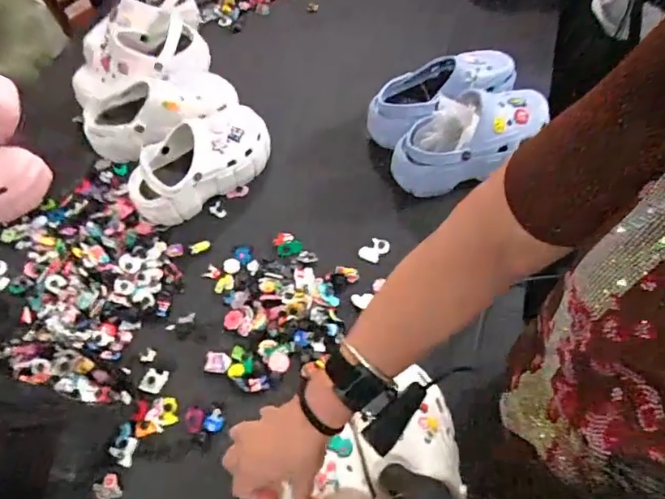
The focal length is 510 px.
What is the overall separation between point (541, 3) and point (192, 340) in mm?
1062

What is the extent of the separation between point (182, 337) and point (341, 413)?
0.353 meters

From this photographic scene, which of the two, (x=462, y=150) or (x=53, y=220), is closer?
(x=462, y=150)

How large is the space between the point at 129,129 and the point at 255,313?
384 mm

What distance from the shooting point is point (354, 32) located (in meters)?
1.206

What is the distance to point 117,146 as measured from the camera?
0.868 meters

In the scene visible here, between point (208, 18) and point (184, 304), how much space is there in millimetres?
684

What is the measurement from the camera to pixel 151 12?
97.2 cm

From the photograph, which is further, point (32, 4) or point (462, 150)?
point (32, 4)

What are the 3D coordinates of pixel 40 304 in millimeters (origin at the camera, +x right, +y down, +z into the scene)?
(-422, 80, 732)

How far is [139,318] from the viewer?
2.357ft

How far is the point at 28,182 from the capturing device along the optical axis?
813 millimetres

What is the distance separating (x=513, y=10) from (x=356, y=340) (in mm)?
1018

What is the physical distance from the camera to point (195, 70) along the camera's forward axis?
2.890 ft

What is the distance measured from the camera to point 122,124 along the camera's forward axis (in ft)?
2.762

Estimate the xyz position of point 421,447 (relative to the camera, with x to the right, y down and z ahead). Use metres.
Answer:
(0.093, 0.207, 0.527)

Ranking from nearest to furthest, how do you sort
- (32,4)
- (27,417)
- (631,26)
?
(27,417)
(631,26)
(32,4)

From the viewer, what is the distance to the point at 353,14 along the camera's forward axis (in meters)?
1.179

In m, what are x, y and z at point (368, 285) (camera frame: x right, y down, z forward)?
(0.052, 0.052, 0.726)

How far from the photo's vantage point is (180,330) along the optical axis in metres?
0.711

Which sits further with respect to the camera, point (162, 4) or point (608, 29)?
point (608, 29)

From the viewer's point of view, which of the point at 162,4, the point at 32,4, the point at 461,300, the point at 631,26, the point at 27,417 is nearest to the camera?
the point at 461,300

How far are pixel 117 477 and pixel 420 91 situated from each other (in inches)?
28.72
